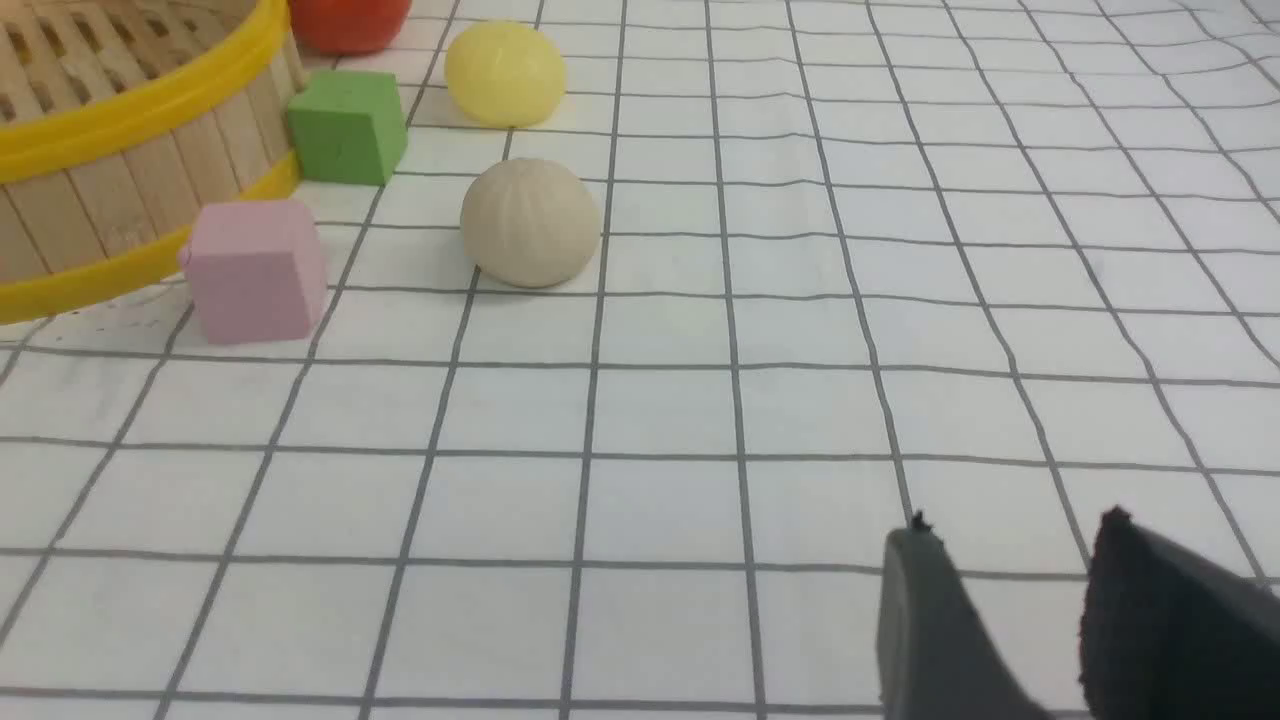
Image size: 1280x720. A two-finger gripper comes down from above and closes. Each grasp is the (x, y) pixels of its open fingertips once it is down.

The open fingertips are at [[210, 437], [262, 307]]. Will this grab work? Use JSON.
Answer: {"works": false, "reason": "finger_hits_object"}

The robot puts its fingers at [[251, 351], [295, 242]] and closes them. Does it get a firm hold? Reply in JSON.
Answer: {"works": true}

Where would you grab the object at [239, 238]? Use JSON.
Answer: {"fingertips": [[183, 297], [355, 289]]}

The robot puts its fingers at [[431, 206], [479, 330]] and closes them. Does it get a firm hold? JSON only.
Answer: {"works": false, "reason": "slips"}

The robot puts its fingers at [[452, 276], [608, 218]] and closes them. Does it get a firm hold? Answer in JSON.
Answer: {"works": true}

